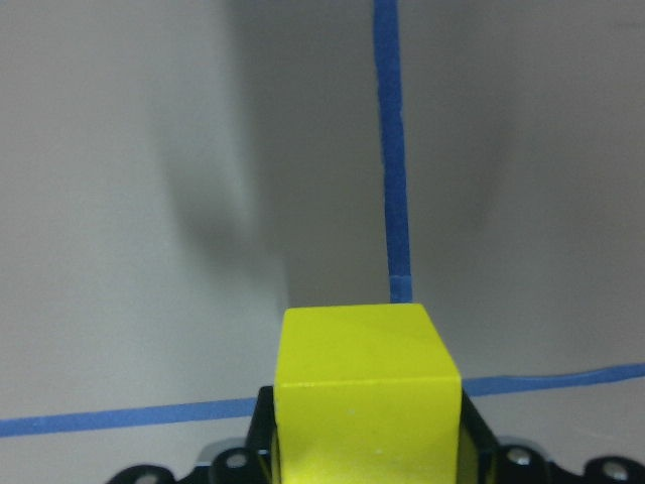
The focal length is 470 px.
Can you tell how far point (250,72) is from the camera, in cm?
18.5
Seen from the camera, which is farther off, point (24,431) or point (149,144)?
point (24,431)
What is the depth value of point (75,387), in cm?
22.1
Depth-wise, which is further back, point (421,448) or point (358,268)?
point (358,268)
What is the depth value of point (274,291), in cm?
21.0
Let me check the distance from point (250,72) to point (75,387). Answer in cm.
16.7
